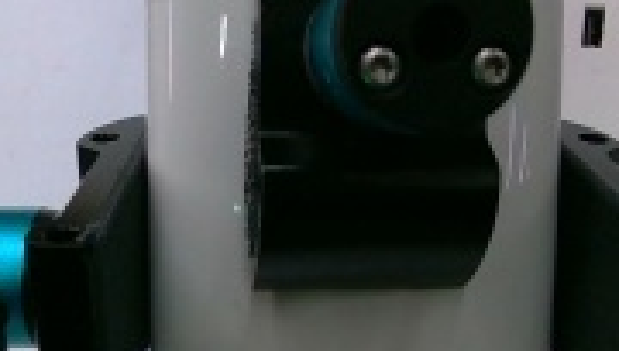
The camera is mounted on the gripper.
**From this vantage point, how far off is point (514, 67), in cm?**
7.1

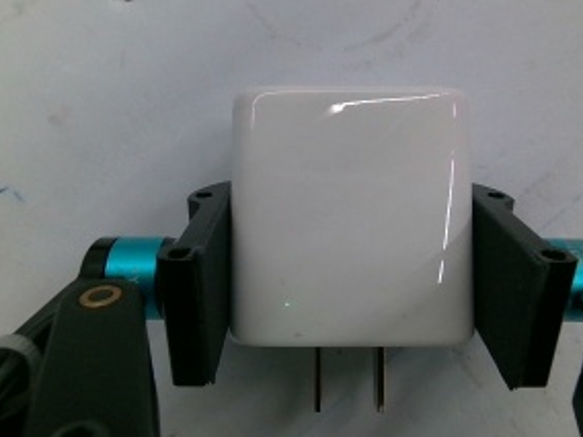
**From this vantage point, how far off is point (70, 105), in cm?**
11.3

